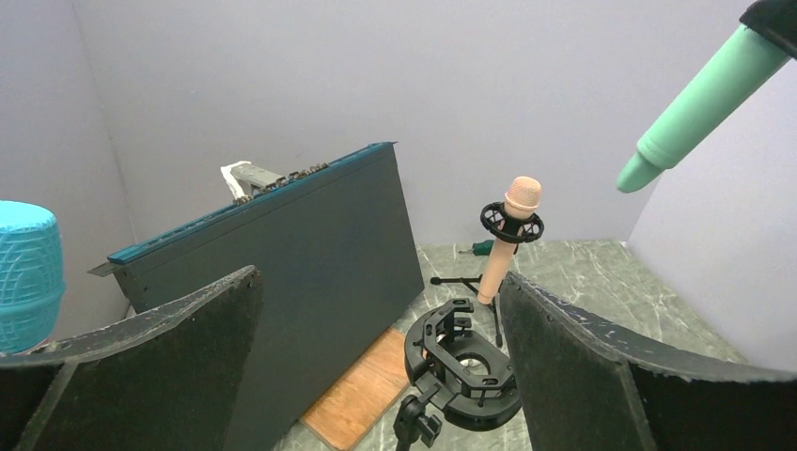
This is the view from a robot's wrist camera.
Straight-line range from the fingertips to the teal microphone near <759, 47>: 26.3 cm.
